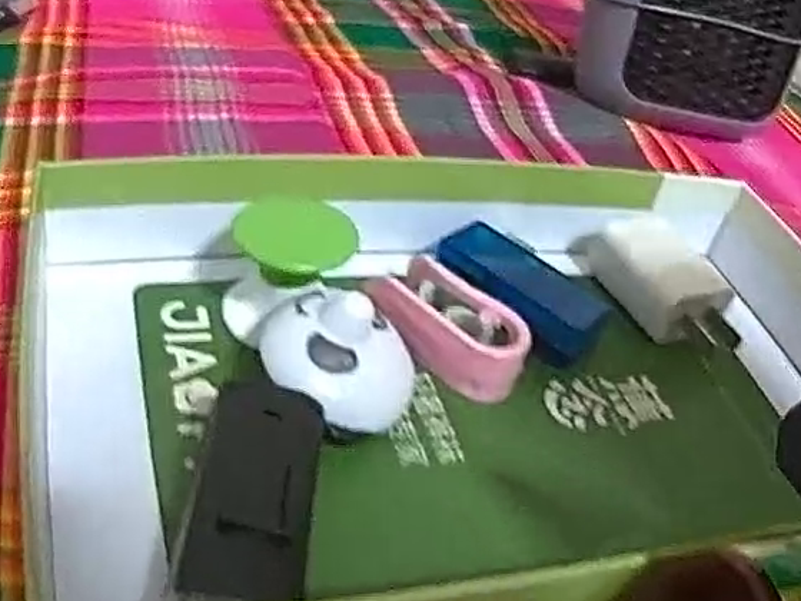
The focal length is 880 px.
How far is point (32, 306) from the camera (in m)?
0.188
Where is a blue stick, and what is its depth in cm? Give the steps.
Pixel: (527, 311)
Edge pixels: (440, 238), (594, 345)
Size in pixels = sqrt((594 - 440)**2 + (345 - 238)**2) = 188 px
Real size ~ 5.5 cm
Depth = focal length * real size / size in pixels = 880 * 5.5 / 188 = 25.7 cm
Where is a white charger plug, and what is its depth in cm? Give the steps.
Pixel: (662, 296)
Edge pixels: (605, 224), (704, 324)
Size in pixels = sqrt((704 - 605)**2 + (324 - 224)**2) = 141 px
Real size ~ 4.5 cm
Depth = focal length * real size / size in pixels = 880 * 4.5 / 141 = 28.1 cm
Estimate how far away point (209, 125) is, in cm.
31.1
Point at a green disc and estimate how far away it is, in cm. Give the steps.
Pixel: (298, 239)
Edge pixels: (233, 242), (358, 242)
Size in pixels = 358 - 233 = 125 px
Real size ~ 3.2 cm
Depth = focal length * real size / size in pixels = 880 * 3.2 / 125 = 22.5 cm
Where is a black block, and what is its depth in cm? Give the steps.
Pixel: (255, 511)
Edge pixels: (194, 486), (313, 503)
Size in pixels = sqrt((313 - 194)**2 + (503 - 486)**2) = 120 px
Real size ~ 2.4 cm
Depth = focal length * real size / size in pixels = 880 * 2.4 / 120 = 17.6 cm
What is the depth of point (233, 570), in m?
0.157
